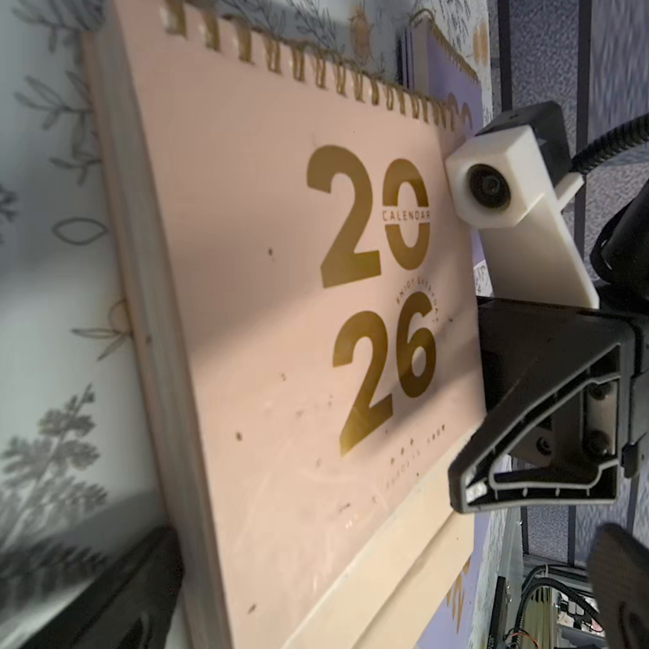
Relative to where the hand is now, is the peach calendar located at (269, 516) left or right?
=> Left
